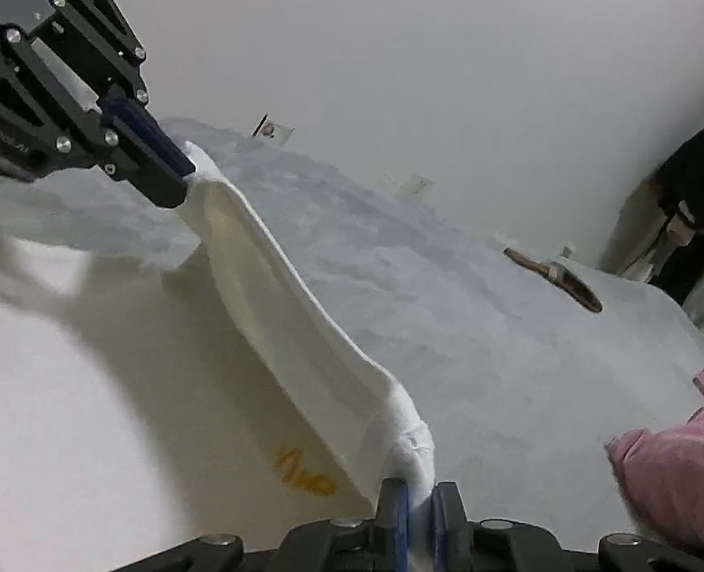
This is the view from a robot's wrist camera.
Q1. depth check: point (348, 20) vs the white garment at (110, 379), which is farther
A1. Point (348, 20)

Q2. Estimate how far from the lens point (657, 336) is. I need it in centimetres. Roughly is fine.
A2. About 115 centimetres

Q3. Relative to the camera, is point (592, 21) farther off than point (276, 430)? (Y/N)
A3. Y

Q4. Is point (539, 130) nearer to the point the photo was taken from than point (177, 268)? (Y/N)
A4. N

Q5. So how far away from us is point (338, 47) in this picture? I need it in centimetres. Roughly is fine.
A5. About 134 centimetres

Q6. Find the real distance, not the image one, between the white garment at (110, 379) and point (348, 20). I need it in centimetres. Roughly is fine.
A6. About 124 centimetres

